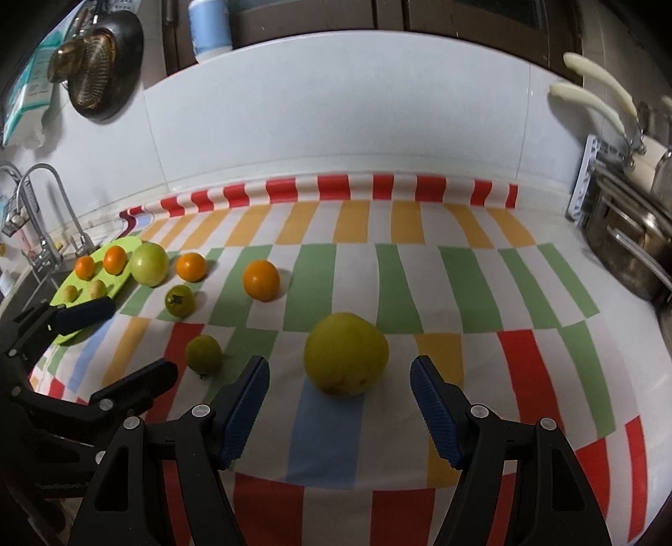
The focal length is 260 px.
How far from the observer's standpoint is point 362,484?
11.2cm

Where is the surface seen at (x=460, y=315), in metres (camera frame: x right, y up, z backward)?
(0.098, -0.021, -0.193)

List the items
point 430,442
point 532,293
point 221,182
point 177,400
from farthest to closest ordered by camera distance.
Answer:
point 221,182 > point 532,293 > point 177,400 > point 430,442

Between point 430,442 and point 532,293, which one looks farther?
point 532,293

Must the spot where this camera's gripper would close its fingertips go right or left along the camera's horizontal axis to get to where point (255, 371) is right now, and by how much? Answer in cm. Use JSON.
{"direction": "left", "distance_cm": 3.6}

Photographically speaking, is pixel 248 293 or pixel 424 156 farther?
pixel 424 156

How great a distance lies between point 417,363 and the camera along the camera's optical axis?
10.6 cm

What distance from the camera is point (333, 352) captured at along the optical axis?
0.429 ft

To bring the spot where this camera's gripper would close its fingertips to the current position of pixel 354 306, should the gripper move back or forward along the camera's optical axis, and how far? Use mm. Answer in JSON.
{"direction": "forward", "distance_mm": 79}

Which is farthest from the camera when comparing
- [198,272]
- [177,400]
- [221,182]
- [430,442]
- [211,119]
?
[221,182]

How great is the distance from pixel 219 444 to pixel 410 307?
6.80 inches

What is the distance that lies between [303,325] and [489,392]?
14.5 cm

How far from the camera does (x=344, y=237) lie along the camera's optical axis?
0.282m

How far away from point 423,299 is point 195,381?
7.59 inches

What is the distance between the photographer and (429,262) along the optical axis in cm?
24.2

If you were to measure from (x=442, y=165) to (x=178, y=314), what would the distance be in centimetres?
37.4

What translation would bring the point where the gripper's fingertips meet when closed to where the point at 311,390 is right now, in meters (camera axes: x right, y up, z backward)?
(-0.020, -0.029, -0.029)

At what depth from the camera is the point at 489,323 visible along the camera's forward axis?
18.4 centimetres

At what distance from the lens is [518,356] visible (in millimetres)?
158

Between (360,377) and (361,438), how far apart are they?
0.135ft

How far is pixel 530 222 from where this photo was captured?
0.943ft

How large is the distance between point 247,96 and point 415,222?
28.7 cm

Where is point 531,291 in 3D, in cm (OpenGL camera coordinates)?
(18.7, -0.2, -20.3)

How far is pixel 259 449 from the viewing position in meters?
0.129

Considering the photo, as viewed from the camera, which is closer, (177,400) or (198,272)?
(177,400)

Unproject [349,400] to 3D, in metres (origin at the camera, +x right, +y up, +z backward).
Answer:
(0.006, -0.069, -0.151)

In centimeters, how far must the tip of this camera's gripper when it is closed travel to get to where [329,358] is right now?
0.6
